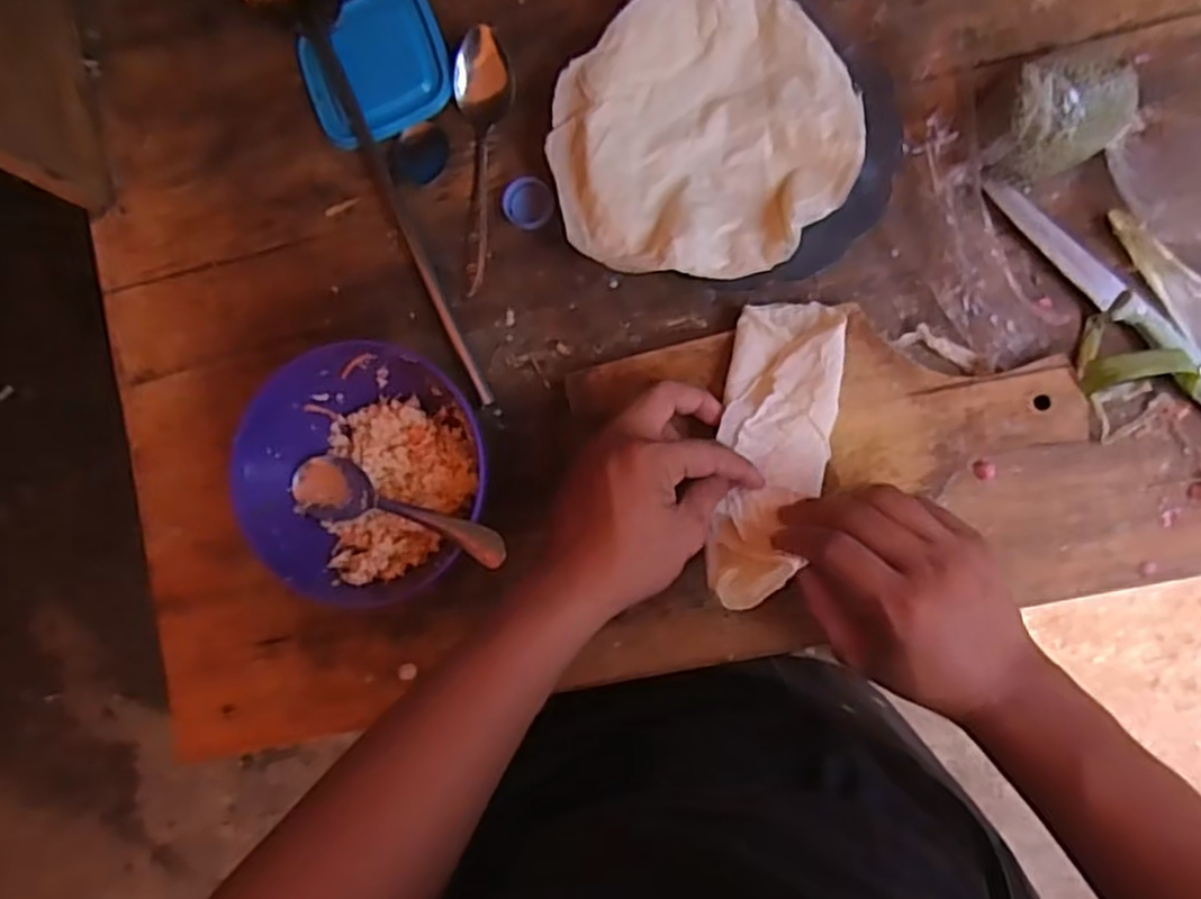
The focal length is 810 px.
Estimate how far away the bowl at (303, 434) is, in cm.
51.0
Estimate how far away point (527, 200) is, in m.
0.537
